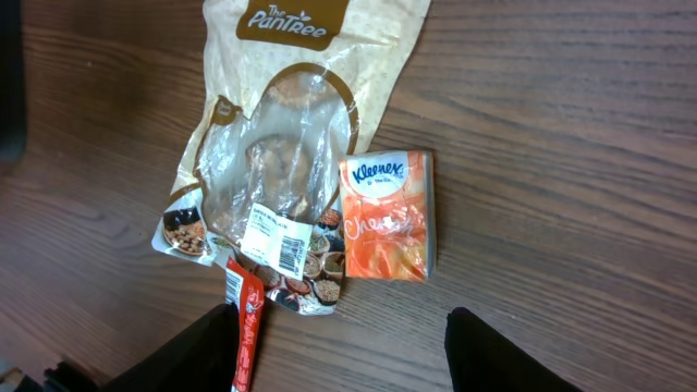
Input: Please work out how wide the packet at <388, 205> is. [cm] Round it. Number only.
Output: 5
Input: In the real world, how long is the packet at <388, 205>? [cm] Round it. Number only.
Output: 7
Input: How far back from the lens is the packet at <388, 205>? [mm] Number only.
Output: 200
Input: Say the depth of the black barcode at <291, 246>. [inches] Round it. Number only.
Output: 9
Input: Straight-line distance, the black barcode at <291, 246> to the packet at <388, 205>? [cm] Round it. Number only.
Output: 7
